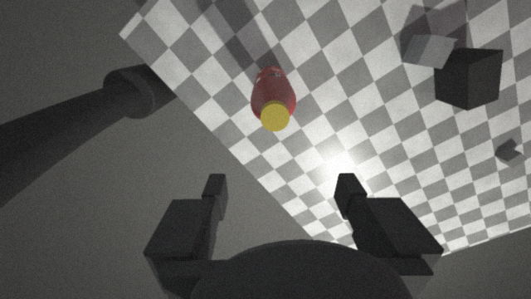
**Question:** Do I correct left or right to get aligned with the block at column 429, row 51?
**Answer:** right

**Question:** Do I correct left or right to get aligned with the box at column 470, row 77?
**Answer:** right

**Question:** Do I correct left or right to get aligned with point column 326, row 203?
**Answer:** right

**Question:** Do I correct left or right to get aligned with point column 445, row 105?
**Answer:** right

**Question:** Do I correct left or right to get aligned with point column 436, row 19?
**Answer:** right

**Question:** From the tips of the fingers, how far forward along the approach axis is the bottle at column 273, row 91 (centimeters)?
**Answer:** 13.0 centimeters

